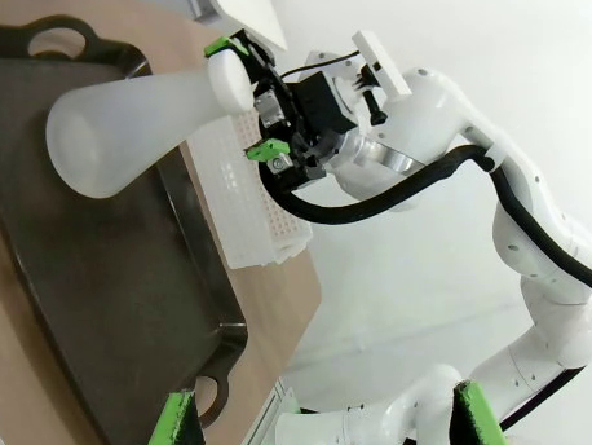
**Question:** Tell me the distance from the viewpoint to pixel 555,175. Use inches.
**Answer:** About 55.6 inches from the camera.

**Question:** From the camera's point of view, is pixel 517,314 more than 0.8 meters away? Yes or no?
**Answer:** yes

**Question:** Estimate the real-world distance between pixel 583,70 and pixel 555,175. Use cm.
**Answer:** 37.4 centimeters or so.

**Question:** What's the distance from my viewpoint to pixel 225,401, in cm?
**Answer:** Pixel 225,401 sits about 45.4 centimeters away.

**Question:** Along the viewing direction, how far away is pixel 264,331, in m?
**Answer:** Approximately 0.695 meters.

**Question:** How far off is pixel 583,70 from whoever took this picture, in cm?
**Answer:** Maybe 129.1 centimeters.

